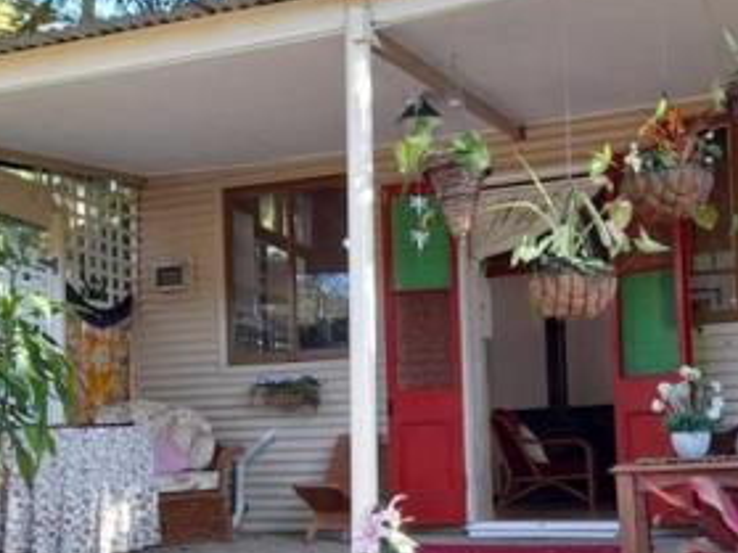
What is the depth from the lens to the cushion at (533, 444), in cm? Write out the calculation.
Edges: (520, 422), (543, 465)
True size across the view ~ 34.2 cm
Size in pixels = sqrt((543 - 520)**2 + (465 - 422)**2) = 49 px
Focal length ~ 1030 px
Depth = focal length * true size / size in pixels = 1030 * 34.2 / 49 = 718.9 cm
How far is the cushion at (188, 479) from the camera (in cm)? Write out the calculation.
Edges: (157, 483), (219, 479)
True size across the view ~ 37.2 cm
Size in pixels = sqrt((219 - 157)**2 + (483 - 479)**2) = 62 px
Depth = focal length * true size / size in pixels = 1030 * 37.2 / 62 = 618.0 cm
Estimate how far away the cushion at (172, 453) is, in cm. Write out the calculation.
Edges: (163, 436), (163, 476)
True size across the view ~ 25.0 cm
Size in pixels = 476 - 436 = 40 px
Depth = focal length * true size / size in pixels = 1030 * 25.0 / 40 = 643.8 cm
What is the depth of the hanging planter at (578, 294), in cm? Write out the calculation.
Edges: (529, 286), (616, 291)
True size across the view ~ 33.1 cm
Size in pixels = sqrt((616 - 529)**2 + (291 - 286)**2) = 87 px
Depth = focal length * true size / size in pixels = 1030 * 33.1 / 87 = 391.9 cm
